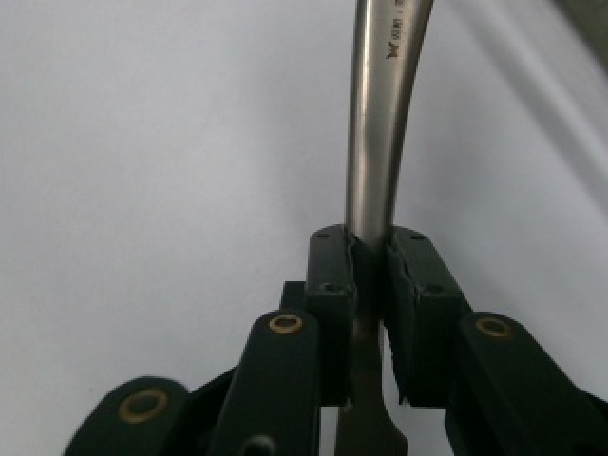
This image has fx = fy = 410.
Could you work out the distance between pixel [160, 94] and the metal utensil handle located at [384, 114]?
approximately 98 mm
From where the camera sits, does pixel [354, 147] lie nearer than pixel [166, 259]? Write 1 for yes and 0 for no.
1
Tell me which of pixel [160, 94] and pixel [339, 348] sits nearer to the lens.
pixel [339, 348]
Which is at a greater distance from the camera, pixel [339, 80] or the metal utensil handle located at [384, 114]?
pixel [339, 80]
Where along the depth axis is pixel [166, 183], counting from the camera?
approximately 146 mm
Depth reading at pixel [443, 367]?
approximately 72 mm
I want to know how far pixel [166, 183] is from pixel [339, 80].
approximately 70 mm
